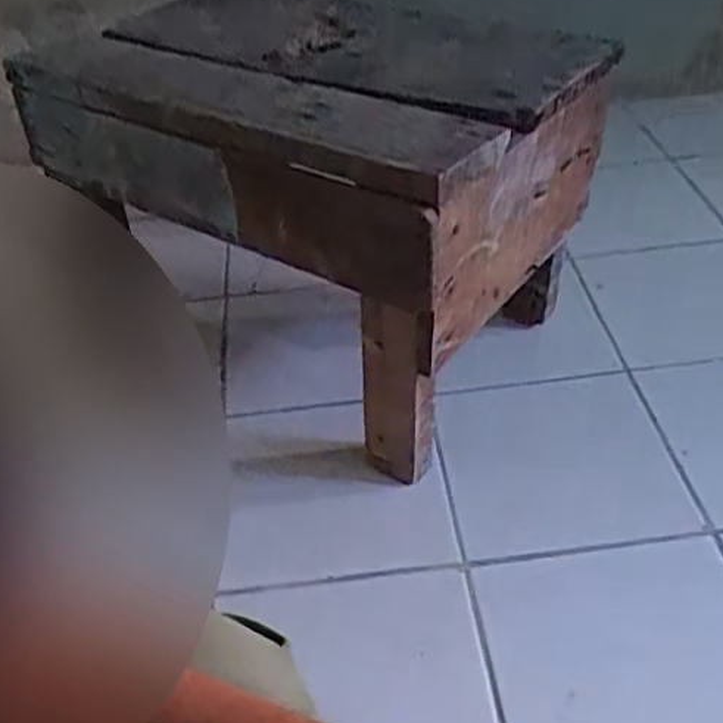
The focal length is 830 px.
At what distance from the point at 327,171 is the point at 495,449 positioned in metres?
0.39

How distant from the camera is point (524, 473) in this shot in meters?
0.87

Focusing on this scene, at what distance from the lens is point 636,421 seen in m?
0.84

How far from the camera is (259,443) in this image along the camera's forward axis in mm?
872

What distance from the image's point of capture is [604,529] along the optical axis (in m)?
0.79

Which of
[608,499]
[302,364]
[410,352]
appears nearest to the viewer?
[410,352]

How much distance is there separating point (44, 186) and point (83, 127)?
20.51 inches

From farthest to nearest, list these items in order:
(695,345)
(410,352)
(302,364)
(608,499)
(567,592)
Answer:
(695,345)
(302,364)
(608,499)
(567,592)
(410,352)

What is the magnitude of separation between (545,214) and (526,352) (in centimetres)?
23.8

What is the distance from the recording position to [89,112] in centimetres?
74.9

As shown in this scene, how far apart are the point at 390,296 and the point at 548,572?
0.29m

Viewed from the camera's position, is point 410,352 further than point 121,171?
No

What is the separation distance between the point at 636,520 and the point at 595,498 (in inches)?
2.36

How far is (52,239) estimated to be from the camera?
1.26 meters

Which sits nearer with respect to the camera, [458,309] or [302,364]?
[458,309]

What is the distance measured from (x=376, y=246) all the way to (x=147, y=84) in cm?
32.1

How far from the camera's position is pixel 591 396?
876 millimetres

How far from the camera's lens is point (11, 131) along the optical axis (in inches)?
46.14

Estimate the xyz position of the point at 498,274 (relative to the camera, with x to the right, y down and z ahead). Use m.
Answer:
(0.120, -0.076, 0.724)

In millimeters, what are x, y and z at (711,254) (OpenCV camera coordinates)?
(479, -147, 1125)

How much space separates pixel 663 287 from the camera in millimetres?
1113

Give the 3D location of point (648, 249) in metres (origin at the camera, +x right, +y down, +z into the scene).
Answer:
(0.376, -0.147, 1.078)

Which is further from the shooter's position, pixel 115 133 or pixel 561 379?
pixel 561 379
